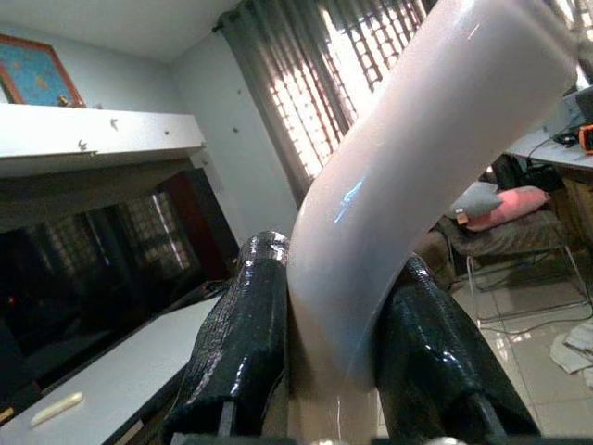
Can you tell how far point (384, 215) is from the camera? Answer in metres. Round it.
0.06 meters

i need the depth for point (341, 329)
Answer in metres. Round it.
0.07 meters

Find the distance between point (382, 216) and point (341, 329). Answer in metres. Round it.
0.02 meters

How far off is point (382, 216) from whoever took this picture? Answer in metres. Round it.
0.06 meters

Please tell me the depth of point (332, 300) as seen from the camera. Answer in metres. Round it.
0.07 meters

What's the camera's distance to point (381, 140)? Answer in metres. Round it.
0.07 meters

